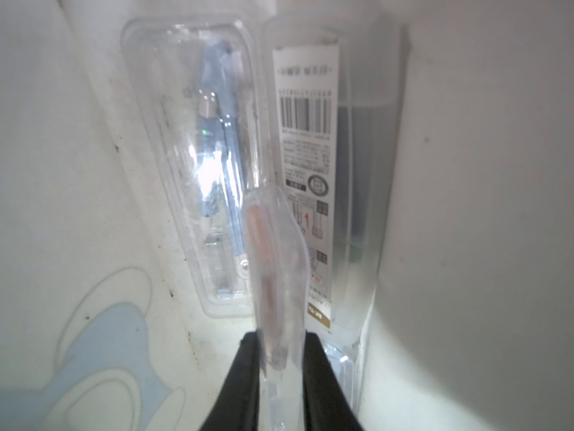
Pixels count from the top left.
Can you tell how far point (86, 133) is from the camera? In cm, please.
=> 9.1 cm.
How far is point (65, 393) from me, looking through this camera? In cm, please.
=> 8.9 cm.
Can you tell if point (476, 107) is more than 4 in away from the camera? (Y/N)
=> N.
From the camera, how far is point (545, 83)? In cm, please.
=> 5.0 cm.
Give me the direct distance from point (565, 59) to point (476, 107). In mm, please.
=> 15 mm.
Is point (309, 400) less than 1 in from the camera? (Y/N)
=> N.
